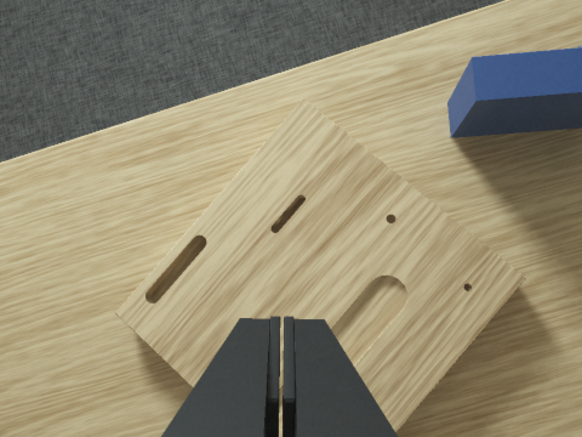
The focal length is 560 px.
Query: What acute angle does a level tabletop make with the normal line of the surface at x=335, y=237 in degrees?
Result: 90°
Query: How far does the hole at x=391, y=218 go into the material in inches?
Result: 0.2 inches
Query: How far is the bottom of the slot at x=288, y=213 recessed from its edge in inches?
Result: 0.4 inches
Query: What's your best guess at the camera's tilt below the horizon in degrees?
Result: 81°
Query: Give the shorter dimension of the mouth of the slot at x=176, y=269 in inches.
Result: 0.4 inches
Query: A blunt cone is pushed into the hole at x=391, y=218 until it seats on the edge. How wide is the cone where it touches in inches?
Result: 0.2 inches
